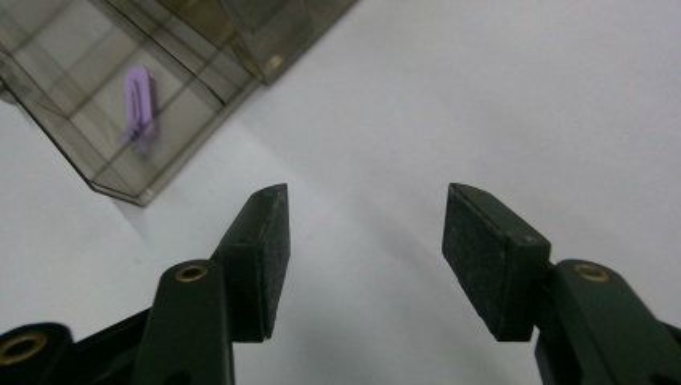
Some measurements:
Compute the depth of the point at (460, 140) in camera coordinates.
roughly 15.8 cm
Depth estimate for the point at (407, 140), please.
roughly 16.1 cm
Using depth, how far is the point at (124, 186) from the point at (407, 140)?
roughly 13.3 cm
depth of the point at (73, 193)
roughly 18.0 cm
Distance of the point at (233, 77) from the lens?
roughly 17.3 cm
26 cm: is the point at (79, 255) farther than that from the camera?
no
